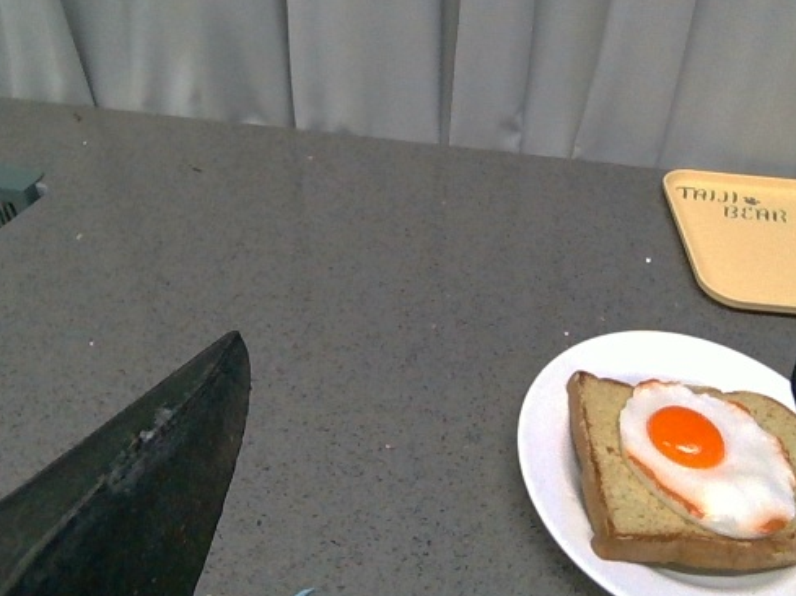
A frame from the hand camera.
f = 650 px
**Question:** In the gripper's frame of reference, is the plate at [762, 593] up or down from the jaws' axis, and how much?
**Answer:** 9.5 in down

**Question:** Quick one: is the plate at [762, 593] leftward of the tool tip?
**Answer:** no

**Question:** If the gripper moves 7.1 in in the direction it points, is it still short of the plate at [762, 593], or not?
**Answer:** no

